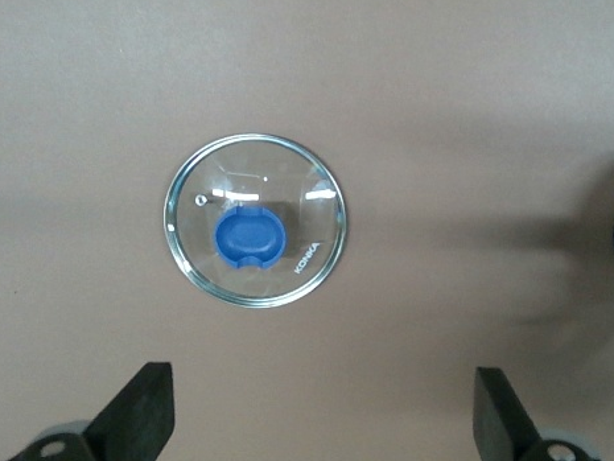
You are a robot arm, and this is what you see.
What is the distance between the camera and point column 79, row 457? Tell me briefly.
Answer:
Estimated at 4.3 in.
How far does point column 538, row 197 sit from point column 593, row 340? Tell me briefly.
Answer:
approx 6.8 in
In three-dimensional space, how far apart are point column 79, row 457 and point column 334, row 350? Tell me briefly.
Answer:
Close to 17.4 in.
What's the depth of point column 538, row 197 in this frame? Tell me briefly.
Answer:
I'd estimate 19.0 in.
